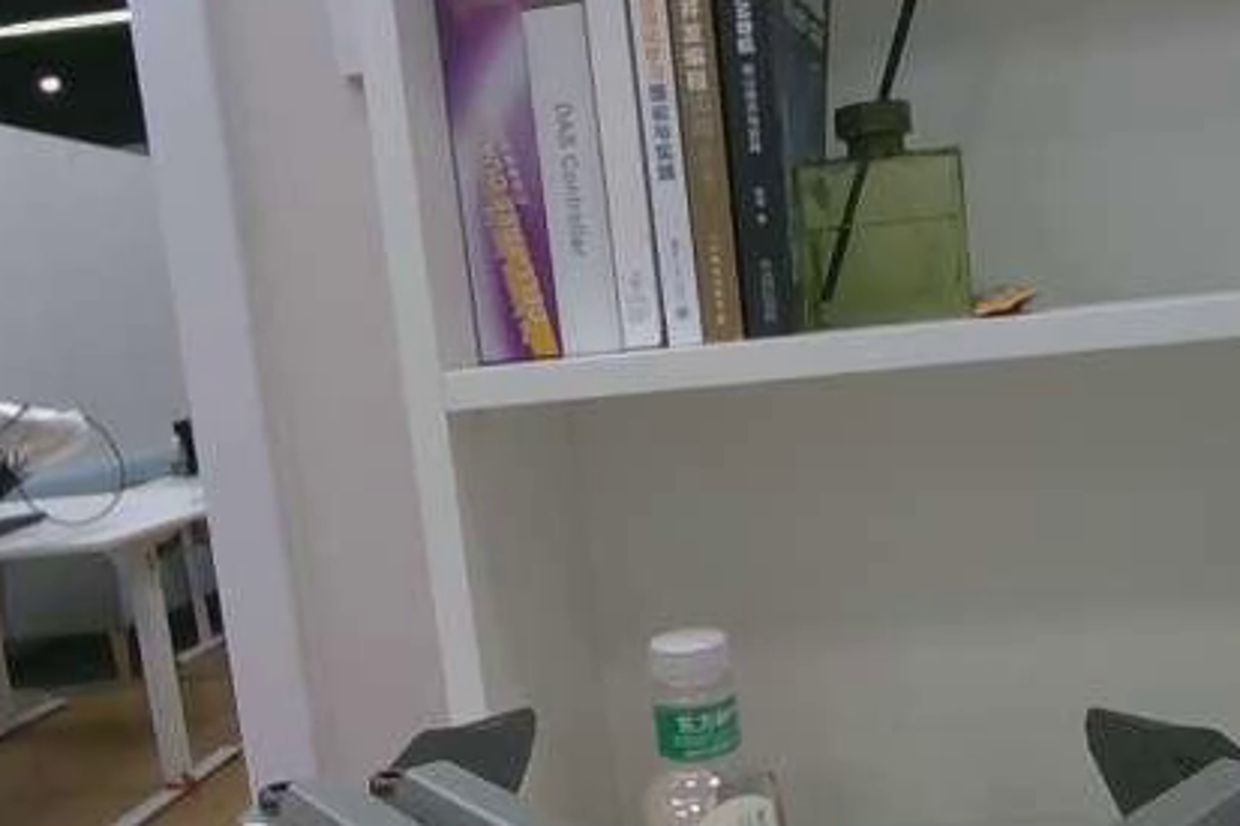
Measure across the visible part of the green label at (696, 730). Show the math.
Actual size ≈ 3.8 cm
Endpoints: (659, 734), (737, 727)
Size in the image = √((737 - 659)² + (734 - 727)²) = 78 px
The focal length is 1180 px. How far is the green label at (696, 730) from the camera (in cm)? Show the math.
Depth = focal length × actual size / size in the image = 1180 × 3.8 / 78 = 57.5 cm
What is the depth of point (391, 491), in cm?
80.7
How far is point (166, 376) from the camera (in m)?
5.245
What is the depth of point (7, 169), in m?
4.636
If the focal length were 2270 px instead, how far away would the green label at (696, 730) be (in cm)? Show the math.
Depth = focal length × actual size / size in the image = 2270 × 3.8 / 78 = 110.6 cm
